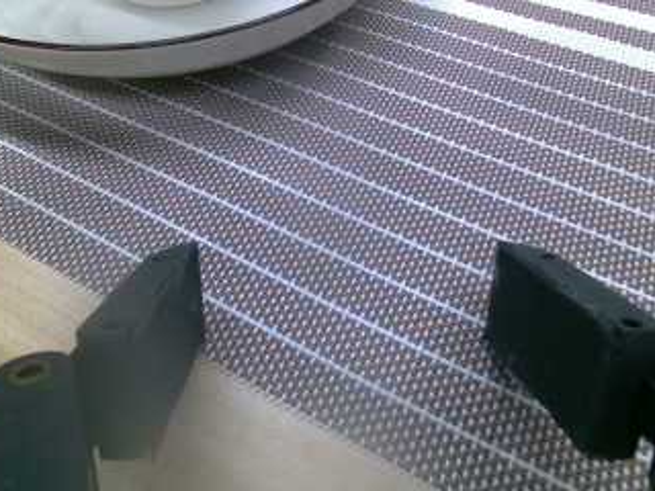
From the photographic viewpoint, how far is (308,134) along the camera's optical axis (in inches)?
5.45

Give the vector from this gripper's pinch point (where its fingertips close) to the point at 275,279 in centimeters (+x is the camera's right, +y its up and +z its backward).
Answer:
(-1.7, -0.2, -0.1)

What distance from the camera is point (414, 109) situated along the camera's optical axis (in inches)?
5.70

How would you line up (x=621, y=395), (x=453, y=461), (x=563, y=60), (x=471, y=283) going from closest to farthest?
(x=621, y=395), (x=453, y=461), (x=471, y=283), (x=563, y=60)

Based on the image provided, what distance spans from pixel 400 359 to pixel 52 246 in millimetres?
95

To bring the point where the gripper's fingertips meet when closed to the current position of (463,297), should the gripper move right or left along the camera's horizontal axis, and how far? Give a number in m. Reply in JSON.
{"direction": "right", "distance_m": 0.031}

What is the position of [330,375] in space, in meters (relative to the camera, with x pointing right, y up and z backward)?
(0.001, -0.030, -0.102)

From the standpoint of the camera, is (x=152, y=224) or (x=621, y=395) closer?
(x=621, y=395)

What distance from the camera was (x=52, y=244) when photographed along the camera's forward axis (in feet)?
0.381

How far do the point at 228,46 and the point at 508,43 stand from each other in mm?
104

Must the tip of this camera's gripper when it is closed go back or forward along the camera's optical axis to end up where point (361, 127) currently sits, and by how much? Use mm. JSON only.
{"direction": "forward", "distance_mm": 27}

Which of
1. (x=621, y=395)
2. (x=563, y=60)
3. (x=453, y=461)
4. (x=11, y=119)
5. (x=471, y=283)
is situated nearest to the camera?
(x=621, y=395)

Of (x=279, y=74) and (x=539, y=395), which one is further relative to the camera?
(x=279, y=74)

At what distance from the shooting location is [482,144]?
13.8 centimetres

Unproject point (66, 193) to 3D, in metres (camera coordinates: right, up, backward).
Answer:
(-0.076, 0.015, -0.125)

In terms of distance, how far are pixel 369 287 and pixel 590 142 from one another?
8.6cm

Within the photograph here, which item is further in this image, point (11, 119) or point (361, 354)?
point (11, 119)

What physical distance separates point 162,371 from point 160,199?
0.238ft

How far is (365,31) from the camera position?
16.4 cm

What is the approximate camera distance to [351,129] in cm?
14.0

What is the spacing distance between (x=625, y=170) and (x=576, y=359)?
90mm

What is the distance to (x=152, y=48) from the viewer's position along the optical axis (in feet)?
0.355

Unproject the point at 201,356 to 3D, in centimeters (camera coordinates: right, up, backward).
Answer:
(-3.0, -2.6, -10.3)

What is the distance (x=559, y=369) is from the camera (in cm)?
7.5

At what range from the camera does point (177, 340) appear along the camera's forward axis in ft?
0.229

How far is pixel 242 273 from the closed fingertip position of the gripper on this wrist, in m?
0.025

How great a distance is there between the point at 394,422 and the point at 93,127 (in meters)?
0.124
